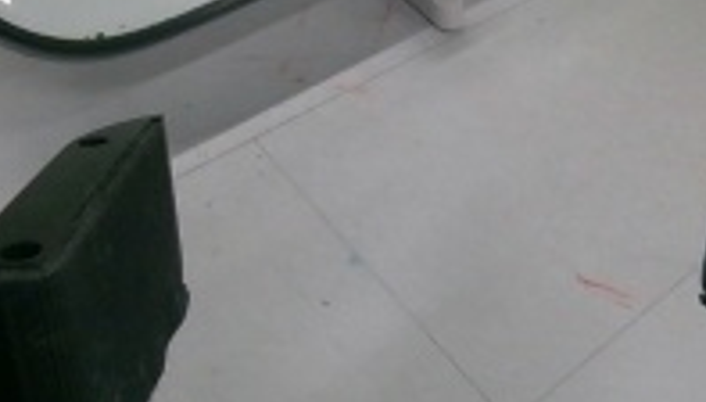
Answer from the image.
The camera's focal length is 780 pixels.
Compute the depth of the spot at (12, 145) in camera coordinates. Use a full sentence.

In this image, the depth of the spot at (12, 145) is roughly 19.0 centimetres.

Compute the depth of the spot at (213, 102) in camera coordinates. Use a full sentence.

In this image, the depth of the spot at (213, 102) is roughly 20.3 centimetres.

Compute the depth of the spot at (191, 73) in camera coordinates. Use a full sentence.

In this image, the depth of the spot at (191, 73) is roughly 20.9 centimetres.

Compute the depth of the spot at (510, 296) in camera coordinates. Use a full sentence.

In this image, the depth of the spot at (510, 296) is roughly 17.4 centimetres.

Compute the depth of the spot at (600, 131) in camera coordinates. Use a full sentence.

In this image, the depth of the spot at (600, 131) is roughly 20.6 centimetres.

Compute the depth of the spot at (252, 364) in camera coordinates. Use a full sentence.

In this image, the depth of the spot at (252, 364) is roughly 16.0 centimetres.

